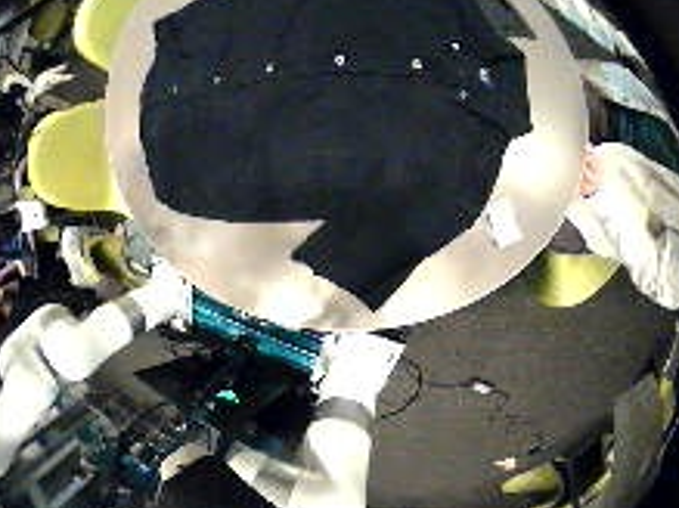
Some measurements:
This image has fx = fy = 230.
camera to the dark buttoned shirt at <330, 97> distance pls
[A] 273 mm
[B] 568 mm
Answer: [A]
Could you tell me how far apart the dark buttoned shirt at <330, 97> and the surface at <339, 227> really are?
[A] 169 mm
[B] 107 mm
Answer: [A]
With the surface at <339, 227> as zero, what's the depth of the surface at <410, 444>?
[A] 1015 mm
[B] 2188 mm
Answer: [A]
Give the depth of the surface at <175, 78> relative to the camera.
[A] 277 mm
[B] 150 mm
[C] 512 mm
Answer: [A]
What's the z-distance of the surface at <190, 153> from the camera?
[A] 311 mm
[B] 619 mm
Answer: [A]
What distance separates the surface at <426, 404> from the surface at <190, 153>?
[A] 1588 mm
[B] 681 mm
[C] 1040 mm
Answer: [A]
How far is the surface at <423, 131> from where the picture was taken?
[A] 975 mm
[B] 512 mm
[C] 269 mm
Answer: [C]
What's the straight distance from the surface at <311, 131> over to the surface at <423, 131>?
[A] 78 mm
[B] 424 mm
[C] 138 mm
[D] 242 mm
Answer: [C]
